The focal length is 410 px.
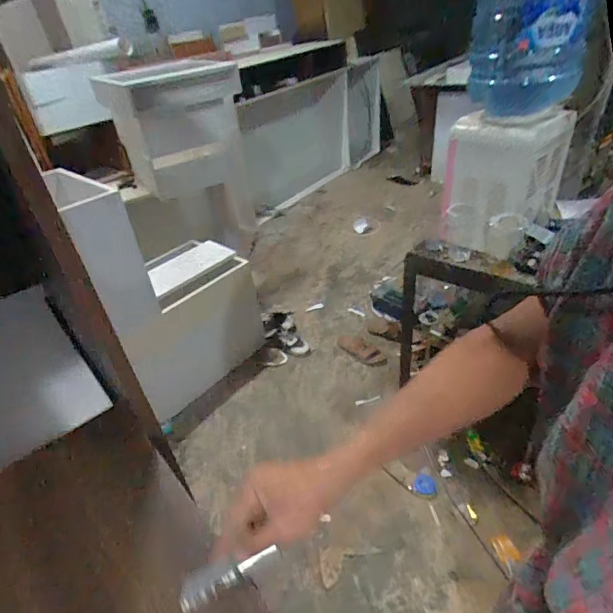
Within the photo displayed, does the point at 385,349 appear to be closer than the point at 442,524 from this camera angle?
No

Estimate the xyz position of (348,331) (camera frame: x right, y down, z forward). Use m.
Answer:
(0.216, 0.129, 2.116)

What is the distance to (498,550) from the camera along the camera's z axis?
4.070 ft

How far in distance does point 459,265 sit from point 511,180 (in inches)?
10.70

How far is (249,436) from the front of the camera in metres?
1.672

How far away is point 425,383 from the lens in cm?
44.1

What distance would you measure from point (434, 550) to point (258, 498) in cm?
112.1

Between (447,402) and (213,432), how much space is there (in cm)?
142.1

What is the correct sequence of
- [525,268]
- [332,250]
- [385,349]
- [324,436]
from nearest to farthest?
[525,268] → [324,436] → [385,349] → [332,250]

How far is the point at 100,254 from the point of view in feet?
4.724

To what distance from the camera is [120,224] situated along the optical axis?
142.7cm

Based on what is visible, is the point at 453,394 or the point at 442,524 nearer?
the point at 453,394

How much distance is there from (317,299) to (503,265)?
1265 millimetres

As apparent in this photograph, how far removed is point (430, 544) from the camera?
1285mm

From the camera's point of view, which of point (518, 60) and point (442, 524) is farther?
point (442, 524)

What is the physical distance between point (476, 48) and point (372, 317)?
1.322 m

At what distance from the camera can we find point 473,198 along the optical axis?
1.148 m

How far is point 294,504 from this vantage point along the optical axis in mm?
410

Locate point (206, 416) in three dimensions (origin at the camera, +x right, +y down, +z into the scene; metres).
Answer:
(-0.424, 0.466, 1.738)

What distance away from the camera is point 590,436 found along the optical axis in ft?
1.020

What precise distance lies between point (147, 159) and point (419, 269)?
1.453 m

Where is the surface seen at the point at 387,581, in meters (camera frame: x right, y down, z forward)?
(0.239, 0.806, 1.204)

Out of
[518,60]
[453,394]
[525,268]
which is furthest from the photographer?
[525,268]
